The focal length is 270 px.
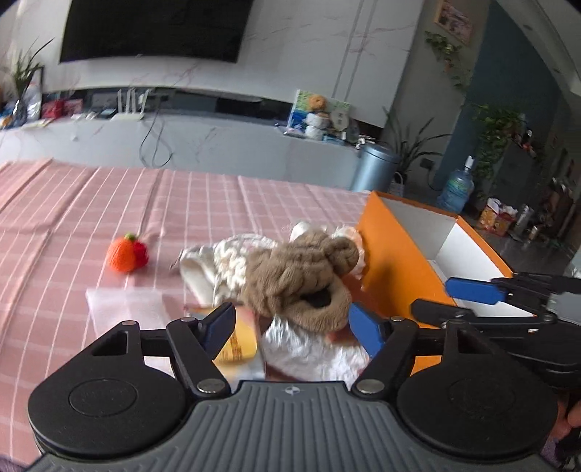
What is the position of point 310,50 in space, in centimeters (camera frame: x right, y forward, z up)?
(12.3, 143.5, 125.9)

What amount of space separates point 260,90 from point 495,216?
236.6 centimetres

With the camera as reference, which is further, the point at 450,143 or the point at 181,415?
the point at 450,143

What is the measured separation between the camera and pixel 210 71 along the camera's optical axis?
1379mm

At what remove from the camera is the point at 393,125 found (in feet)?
6.215

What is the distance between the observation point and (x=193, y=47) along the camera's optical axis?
3.904 feet

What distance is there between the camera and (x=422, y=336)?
0.087 metres

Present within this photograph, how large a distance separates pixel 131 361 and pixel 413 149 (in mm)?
2381

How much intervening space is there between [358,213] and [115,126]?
1412 millimetres

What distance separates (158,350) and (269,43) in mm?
1817

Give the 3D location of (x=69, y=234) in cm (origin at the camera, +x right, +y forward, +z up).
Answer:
(-33.9, 30.8, 1.3)

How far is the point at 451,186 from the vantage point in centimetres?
219.8

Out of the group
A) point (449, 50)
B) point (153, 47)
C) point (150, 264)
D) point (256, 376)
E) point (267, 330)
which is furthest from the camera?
point (449, 50)

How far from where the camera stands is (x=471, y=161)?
6.982 feet

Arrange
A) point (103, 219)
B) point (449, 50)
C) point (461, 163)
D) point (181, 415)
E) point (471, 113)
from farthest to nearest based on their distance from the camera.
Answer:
1. point (461, 163)
2. point (471, 113)
3. point (449, 50)
4. point (103, 219)
5. point (181, 415)

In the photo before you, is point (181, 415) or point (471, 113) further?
point (471, 113)

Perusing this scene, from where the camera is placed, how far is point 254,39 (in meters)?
1.316

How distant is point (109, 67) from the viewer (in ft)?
3.746

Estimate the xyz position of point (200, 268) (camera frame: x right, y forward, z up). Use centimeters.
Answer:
(-11.6, 33.0, -3.2)

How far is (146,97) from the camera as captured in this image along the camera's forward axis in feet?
4.408

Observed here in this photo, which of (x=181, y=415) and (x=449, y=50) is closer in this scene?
(x=181, y=415)

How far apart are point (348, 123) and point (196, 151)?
1.086 metres

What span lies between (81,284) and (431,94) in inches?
97.13
